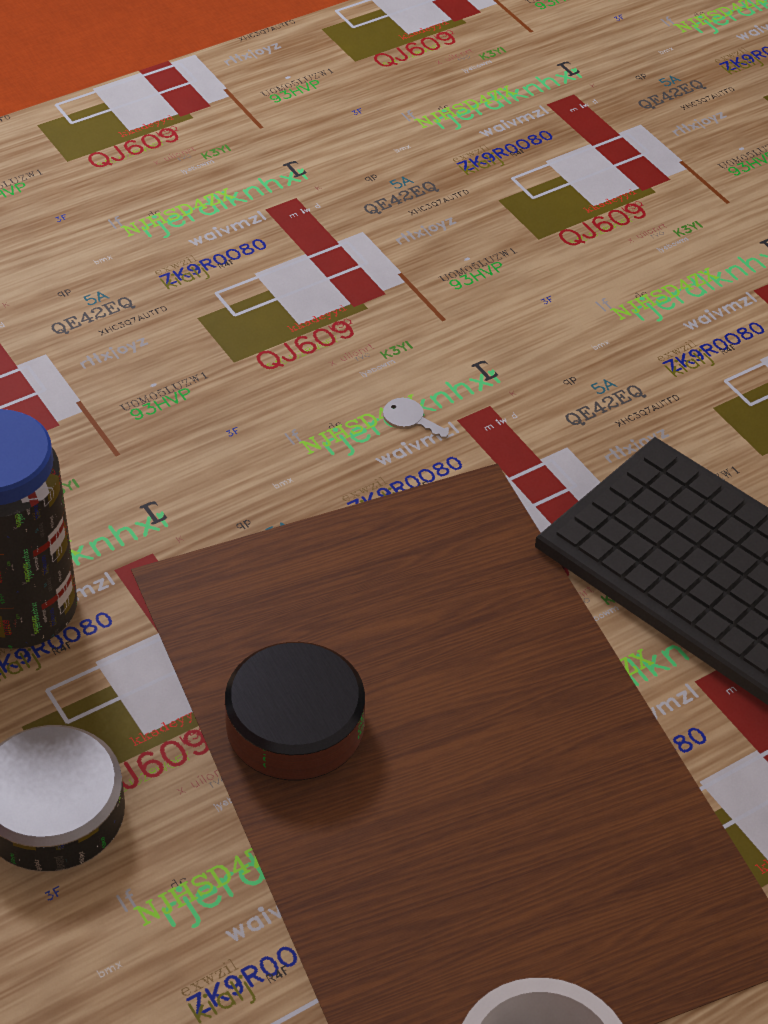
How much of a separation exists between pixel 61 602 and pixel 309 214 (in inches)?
17.67

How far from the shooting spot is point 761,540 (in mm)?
1320

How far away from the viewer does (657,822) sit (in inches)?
46.81

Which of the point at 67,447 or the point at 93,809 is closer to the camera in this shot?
the point at 93,809

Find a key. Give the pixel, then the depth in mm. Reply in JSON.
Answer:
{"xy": [409, 416], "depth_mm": 1411}

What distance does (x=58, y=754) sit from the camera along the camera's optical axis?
117.0 cm

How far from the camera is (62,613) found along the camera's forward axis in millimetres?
1259

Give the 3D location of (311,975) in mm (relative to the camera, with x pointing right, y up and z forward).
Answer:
(-41, -259, 1115)

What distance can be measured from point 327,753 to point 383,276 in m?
0.463

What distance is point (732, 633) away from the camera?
4.154ft

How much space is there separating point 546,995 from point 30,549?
404 millimetres

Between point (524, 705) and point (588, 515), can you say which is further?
point (588, 515)

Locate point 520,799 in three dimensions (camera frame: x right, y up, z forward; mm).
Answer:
(82, -173, 1197)

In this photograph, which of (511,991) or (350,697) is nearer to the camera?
(511,991)

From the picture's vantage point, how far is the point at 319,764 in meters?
1.190

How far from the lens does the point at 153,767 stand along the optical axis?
1.207 m

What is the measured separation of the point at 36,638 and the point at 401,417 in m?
0.314

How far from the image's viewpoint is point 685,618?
1.274 meters
